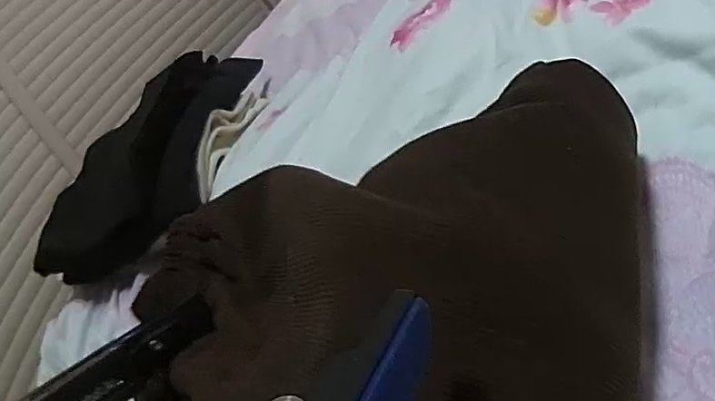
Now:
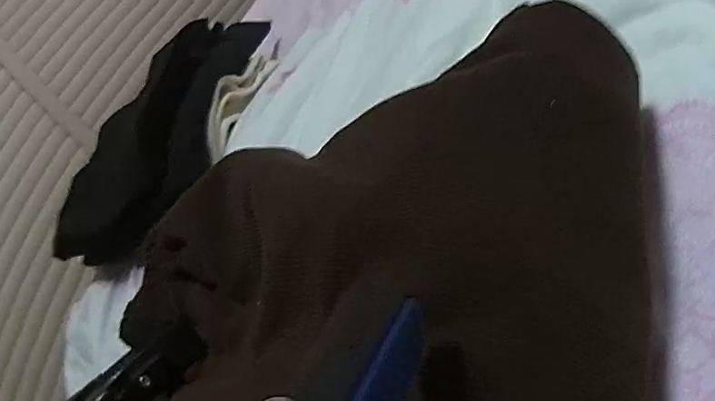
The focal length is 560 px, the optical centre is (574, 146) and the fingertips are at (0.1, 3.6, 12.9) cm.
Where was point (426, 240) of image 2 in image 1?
[436, 269]
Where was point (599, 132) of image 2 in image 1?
[608, 174]
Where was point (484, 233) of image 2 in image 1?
[488, 265]
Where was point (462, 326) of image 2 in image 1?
[466, 338]
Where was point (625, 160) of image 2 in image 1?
[627, 202]
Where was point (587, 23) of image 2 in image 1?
[597, 80]
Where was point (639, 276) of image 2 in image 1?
[634, 304]
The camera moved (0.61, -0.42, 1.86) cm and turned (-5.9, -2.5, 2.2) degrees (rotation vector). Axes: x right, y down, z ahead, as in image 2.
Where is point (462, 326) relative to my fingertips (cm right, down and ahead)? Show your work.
In image 1: (466, 338)
Lens distortion: too large to triangulate
Estimated depth ≈ 14.1 cm
Right of the camera ≈ -3.0 cm
Down from the camera ≈ 4.8 cm
Offset = (right, down, depth) − fingertips = (-3.0, 4.8, 14.1) − (0.1, 3.6, 12.9) = (-3.1, 1.2, 1.2) cm
Between the fingers? maybe
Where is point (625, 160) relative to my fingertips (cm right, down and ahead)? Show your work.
In image 1: (627, 202)
Lens distortion: too large to triangulate
Estimated depth ≈ 18.5 cm
Right of the camera = (x − centre x) × depth / focal length = (625 − 574) × 18.5 / 560 = 1.7 cm
Down from the camera = (y − centre y) × depth / focal length = (160 − 146) × 18.5 / 560 = 0.5 cm
Offset = (right, down, depth) − fingertips = (1.7, 0.5, 18.5) − (0.1, 3.6, 12.9) = (1.6, -3.1, 5.6) cm
Between the fingers? no
